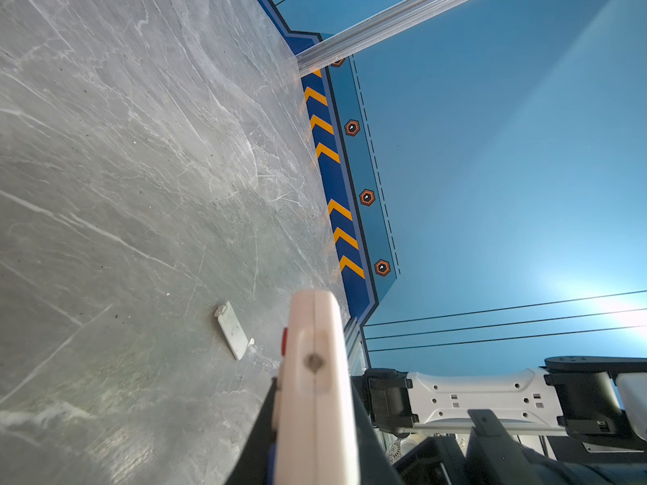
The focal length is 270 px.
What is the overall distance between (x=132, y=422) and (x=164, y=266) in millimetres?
106

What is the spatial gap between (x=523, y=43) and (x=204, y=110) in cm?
77.3

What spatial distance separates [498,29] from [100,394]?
3.155ft

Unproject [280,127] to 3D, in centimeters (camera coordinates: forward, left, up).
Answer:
(53.7, 8.9, 21.5)

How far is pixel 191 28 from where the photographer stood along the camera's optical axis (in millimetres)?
324

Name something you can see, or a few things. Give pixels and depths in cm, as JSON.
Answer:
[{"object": "small white battery cover", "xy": [233, 332], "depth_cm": 28.4}, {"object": "remote control", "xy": [312, 336], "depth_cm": 7.0}]

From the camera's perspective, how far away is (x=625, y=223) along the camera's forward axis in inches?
24.91

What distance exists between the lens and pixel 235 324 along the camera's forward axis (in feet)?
0.951

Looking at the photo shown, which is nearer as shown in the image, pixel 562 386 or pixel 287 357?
pixel 287 357

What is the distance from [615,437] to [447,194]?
527mm

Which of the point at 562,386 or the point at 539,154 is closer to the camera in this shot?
the point at 562,386

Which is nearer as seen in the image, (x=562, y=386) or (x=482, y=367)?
(x=562, y=386)

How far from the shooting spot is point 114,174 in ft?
0.655

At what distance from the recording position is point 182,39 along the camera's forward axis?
0.996 ft

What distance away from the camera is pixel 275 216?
44.3cm

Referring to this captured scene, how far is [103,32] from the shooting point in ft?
0.694

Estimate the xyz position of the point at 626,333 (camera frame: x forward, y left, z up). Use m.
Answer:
(0.648, -0.679, -0.191)

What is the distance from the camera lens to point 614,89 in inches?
24.55
